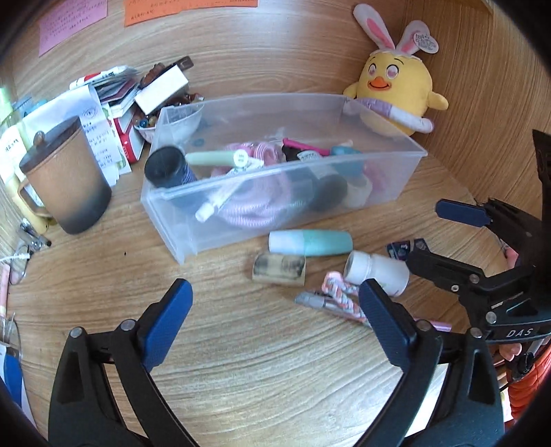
Input: Work out how far the surface at [208, 395] is from the wooden desk located at [241, 361].
Output: 35 mm
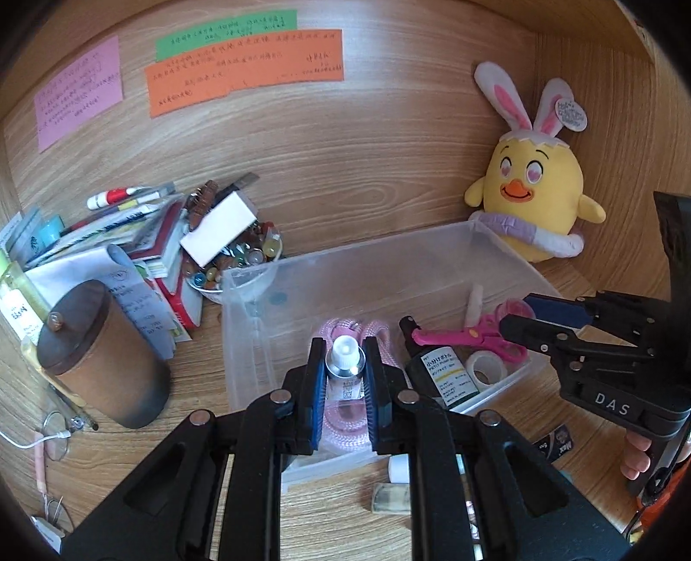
Input: Work out how far the dark pump bottle located at [441, 371] is from the surface at [461, 133].
Output: 311 mm
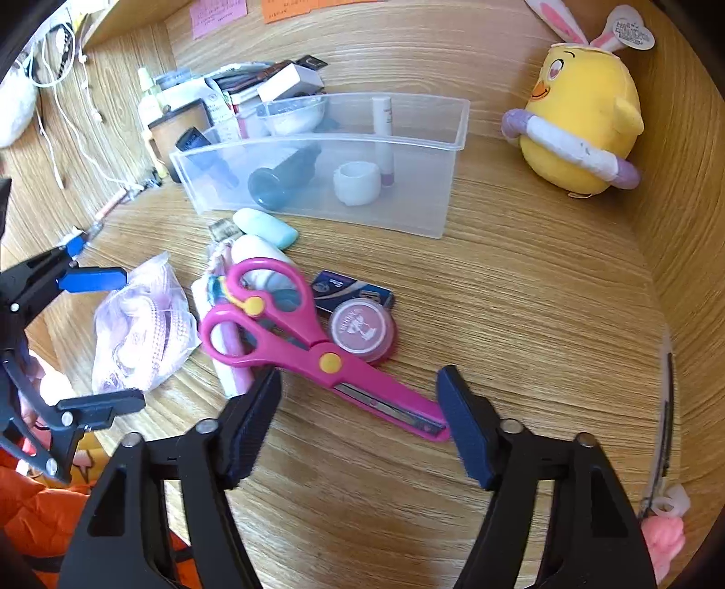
Input: Work out how far the surface at [283, 243] is from the round pink tin located at [362, 328].
Output: 102 mm
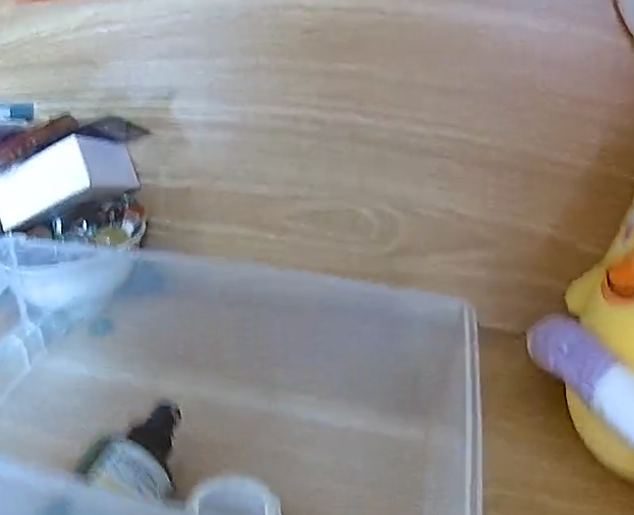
Input: Work out how far the surface at [81, 299] is from the surface at [613, 183].
Output: 326 mm
